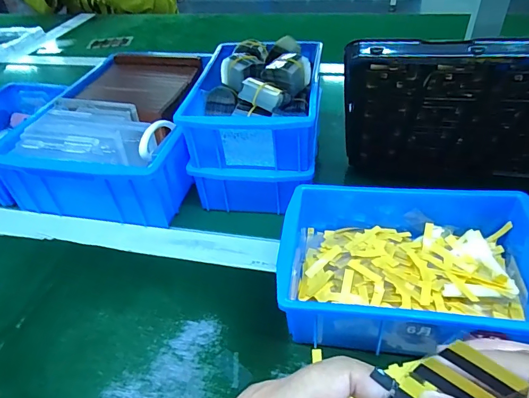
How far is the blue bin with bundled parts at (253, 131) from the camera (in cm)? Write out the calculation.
Opposite edges: (174, 114), (318, 114)
Actual span ≈ 16.2 cm
Span in the image = 318 - 174 = 144 px
Focal length ≈ 400 px
Distance = focal length × actual span / span in the image = 400 × 16.2 / 144 = 45.0 cm
